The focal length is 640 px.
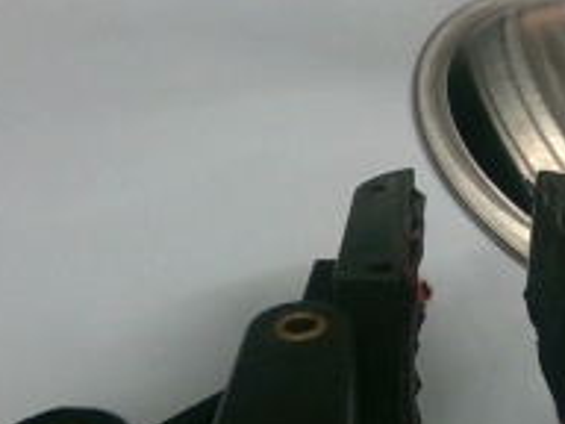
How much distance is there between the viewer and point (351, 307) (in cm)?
7.6

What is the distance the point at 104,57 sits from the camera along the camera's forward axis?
0.18 metres

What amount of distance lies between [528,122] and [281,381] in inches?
5.01

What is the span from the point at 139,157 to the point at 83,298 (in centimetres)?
3.9

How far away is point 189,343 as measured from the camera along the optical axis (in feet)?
0.42

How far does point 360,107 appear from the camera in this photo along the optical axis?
0.569 ft

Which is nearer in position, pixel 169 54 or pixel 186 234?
pixel 186 234

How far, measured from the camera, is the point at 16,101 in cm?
17.2

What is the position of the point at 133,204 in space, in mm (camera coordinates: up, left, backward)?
(2, 32, -151)

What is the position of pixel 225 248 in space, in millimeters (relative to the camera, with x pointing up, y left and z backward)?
(-8, 12, -143)

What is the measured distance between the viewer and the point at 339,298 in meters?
0.08

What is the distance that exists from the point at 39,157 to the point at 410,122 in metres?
0.09

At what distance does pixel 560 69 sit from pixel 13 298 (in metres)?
0.15

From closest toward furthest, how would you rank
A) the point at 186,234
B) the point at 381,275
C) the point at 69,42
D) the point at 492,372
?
1. the point at 381,275
2. the point at 492,372
3. the point at 186,234
4. the point at 69,42

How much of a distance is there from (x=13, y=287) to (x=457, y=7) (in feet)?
0.51

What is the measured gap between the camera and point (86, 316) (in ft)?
0.44

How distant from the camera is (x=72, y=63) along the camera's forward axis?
0.18 m

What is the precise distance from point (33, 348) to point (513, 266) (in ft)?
0.32

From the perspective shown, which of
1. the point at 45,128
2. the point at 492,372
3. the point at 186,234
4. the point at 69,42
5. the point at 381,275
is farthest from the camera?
the point at 69,42

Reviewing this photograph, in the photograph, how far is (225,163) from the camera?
0.523 ft

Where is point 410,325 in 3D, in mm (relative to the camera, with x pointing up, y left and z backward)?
(-15, -16, -80)

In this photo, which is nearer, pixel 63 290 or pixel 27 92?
pixel 63 290
